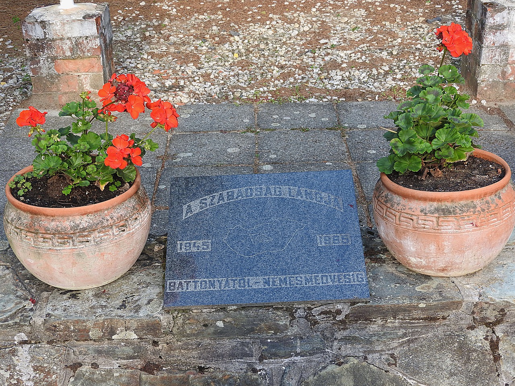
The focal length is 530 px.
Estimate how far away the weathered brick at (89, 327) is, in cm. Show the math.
Endpoints: (44, 330), (125, 328)
True span ~ 34.7 cm
Apparent span = sqrt((125 - 44)**2 + (330 - 328)**2) = 81 px
Depth = focal length * true span / apparent span = 530 * 34.7 / 81 = 227.0 cm
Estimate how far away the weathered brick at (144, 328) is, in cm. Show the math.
Endpoints: (125, 328), (161, 328)
True span ~ 15.6 cm
Apparent span = 161 - 125 = 36 px
Depth = focal length * true span / apparent span = 530 * 15.6 / 36 = 229.7 cm
